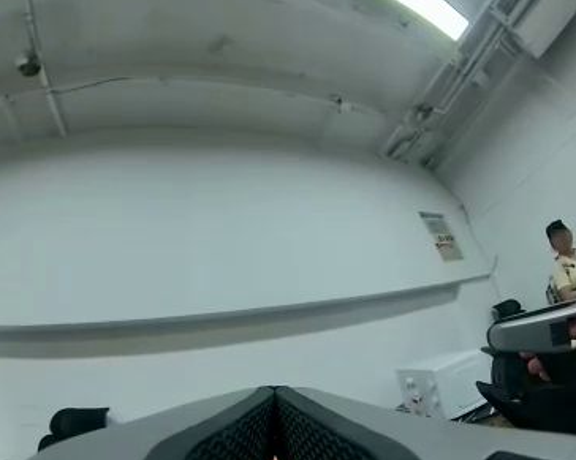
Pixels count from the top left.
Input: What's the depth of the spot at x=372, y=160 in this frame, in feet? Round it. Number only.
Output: 9
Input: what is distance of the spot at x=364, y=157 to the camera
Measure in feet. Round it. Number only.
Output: 9
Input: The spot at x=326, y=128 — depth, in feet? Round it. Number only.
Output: 8
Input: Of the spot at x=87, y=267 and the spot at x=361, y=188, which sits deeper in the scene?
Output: spot at x=361, y=188
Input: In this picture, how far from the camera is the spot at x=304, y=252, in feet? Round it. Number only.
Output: 5
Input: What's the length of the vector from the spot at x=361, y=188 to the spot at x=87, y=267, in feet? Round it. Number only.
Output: 7
